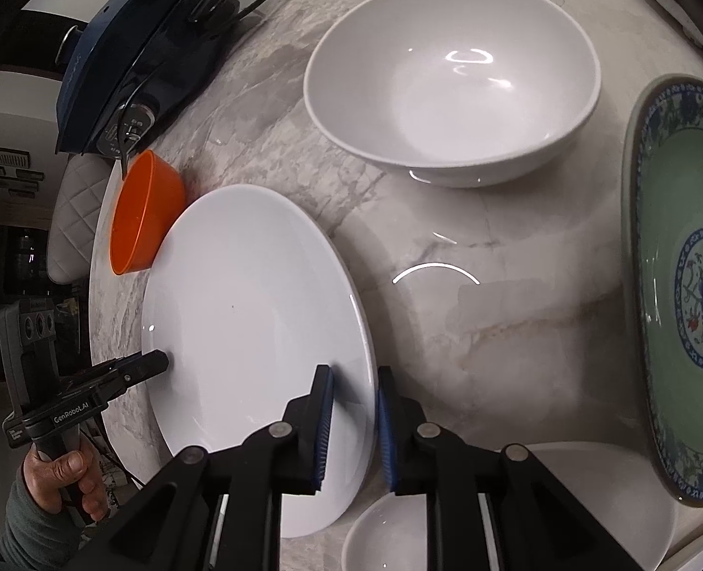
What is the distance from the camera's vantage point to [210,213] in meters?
0.171

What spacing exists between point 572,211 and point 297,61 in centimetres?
22.3

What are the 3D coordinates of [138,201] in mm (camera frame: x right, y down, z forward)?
(-218, -89, 234)

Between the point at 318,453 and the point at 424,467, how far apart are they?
0.029 meters

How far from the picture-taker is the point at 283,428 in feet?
0.245

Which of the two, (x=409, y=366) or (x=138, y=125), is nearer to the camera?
(x=409, y=366)

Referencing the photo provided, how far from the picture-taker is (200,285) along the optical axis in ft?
0.621

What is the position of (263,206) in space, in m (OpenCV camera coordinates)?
(-0.046, -0.042, 0.146)

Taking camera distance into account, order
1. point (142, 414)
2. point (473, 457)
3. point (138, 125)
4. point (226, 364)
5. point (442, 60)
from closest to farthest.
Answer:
point (473, 457), point (442, 60), point (226, 364), point (138, 125), point (142, 414)

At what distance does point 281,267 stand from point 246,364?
2.60 inches

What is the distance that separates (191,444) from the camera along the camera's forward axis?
18.5 cm

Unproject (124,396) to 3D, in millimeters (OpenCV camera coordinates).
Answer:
(-342, 162, 318)

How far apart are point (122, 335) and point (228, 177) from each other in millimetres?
294

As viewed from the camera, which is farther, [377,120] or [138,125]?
[138,125]

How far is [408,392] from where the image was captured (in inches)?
4.91

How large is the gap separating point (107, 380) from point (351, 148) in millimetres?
224

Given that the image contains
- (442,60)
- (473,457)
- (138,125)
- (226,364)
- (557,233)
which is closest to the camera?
(473,457)

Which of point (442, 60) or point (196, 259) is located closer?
point (442, 60)

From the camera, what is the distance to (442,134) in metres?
0.125

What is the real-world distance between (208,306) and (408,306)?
0.453 ft

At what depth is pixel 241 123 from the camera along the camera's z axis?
0.675ft

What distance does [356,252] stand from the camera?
14.3 centimetres

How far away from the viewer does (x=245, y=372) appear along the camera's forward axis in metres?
0.167
